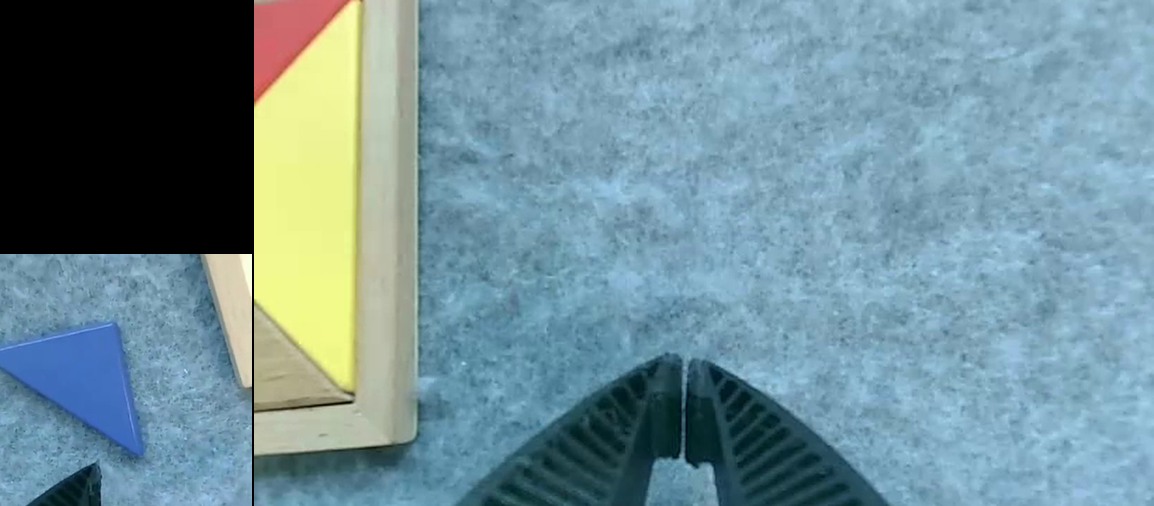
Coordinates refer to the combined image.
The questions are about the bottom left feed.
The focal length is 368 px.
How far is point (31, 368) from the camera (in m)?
0.120
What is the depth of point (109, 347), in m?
0.116
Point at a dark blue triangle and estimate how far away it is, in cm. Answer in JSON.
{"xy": [78, 381], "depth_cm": 11.9}
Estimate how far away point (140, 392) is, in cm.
12.7
